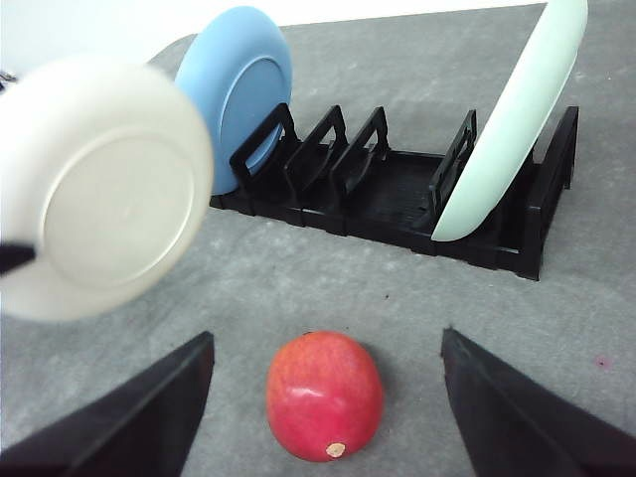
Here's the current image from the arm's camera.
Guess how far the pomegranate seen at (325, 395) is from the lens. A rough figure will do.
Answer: Roughly 27 centimetres.
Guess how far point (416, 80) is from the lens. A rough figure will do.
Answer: Roughly 58 centimetres.
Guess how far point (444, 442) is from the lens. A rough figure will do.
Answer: Roughly 29 centimetres.
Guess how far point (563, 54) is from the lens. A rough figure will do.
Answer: Roughly 24 centimetres.
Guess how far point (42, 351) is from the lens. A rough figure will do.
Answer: Roughly 46 centimetres.
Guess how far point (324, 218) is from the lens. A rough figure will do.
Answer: Roughly 44 centimetres.
